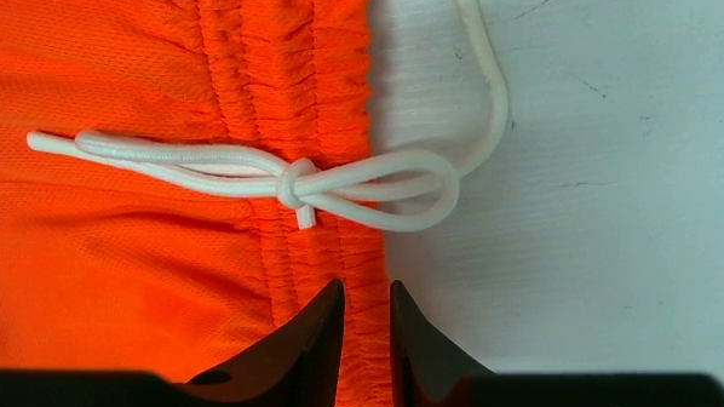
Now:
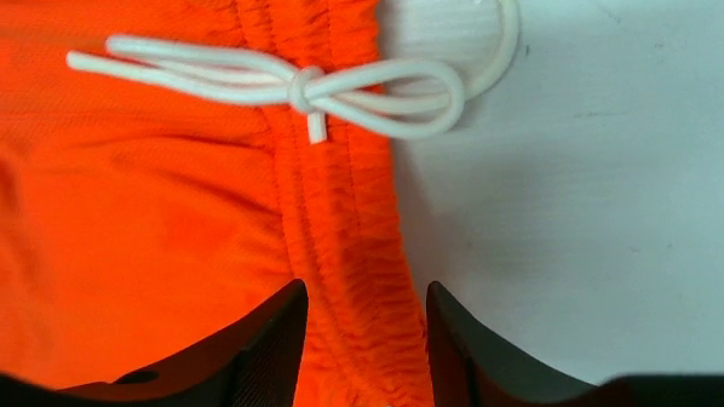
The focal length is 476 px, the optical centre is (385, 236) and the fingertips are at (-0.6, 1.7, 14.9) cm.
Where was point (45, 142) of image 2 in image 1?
[8, 221]
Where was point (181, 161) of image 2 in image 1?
[160, 245]
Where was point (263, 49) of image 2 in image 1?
[247, 139]
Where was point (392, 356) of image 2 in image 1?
out of view
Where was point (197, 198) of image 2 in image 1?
[181, 283]
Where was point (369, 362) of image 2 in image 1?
out of view
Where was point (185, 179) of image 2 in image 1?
[167, 264]
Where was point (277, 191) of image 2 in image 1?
[265, 275]
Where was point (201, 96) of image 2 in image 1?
[182, 186]
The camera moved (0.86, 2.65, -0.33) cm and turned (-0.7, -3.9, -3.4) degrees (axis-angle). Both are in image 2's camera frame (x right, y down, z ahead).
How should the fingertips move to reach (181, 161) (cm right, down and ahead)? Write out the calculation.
Match in image 1: (160, 245)
Lens distortion: small
With the camera's turn undone = (160, 245) rotated by (0.7, 3.9, 3.4) degrees = (198, 227)
Shift in y = 227 − 161 = 66 px
Pixels from centre = 227 − 236 = -9 px
Depth = (focal length × move down − pixels from centre × move ahead) ÷ shift = (476 × 2.65 − (-9) × (-0.33)) ÷ 66 = (1261.4 − 2.97) ÷ 66 = 1258.43 ÷ 66 = 19.1 cm
Right of the camera = (x − centre x) × depth ÷ focal length = (181 − 385) × 19.1 ÷ 476 = -8.2 cm
Down from the camera = (y − centre y) × depth ÷ focal length = (161 − 236) × 19.1 ÷ 476 = -3.0 cm
From the fingertips = (right, down, depth) − fingertips = (-8.2, -3.0, 19.1) − (-0.6, 1.7, 14.9) = (-7.6, -4.7, 4.2) cm
Would closing now pinch that exact spot? no
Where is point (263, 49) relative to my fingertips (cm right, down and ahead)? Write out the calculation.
Match in image 1: (247, 139)
Lens distortion: small
With the camera's turn undone = (247, 139) rotated by (0.7, 3.9, 3.4) degrees = (287, 128)
Shift in y = 128 − 49 = 79 px
Pixels from centre = 128 − 236 = -108 px
Depth = (focal length × move down − pixels from centre × move ahead) ÷ shift = (476 × 2.65 − (-108) × (-0.33)) ÷ 79 = (1261.4 − 35.64) ÷ 79 = 1225.76 ÷ 79 = 15.5 cm
Right of the camera = (x − centre x) × depth ÷ focal length = (263 − 385) × 15.5 ÷ 476 = -4.0 cm
Down from the camera = (y − centre y) × depth ÷ focal length = (49 − 236) × 15.5 ÷ 476 = -6.1 cm
From the fingertips = (right, down, depth) − fingertips = (-4.0, -6.1, 15.5) − (-0.6, 1.7, 14.9) = (-3.4, -7.8, 0.6) cm
Would closing now pinch that exact spot? no
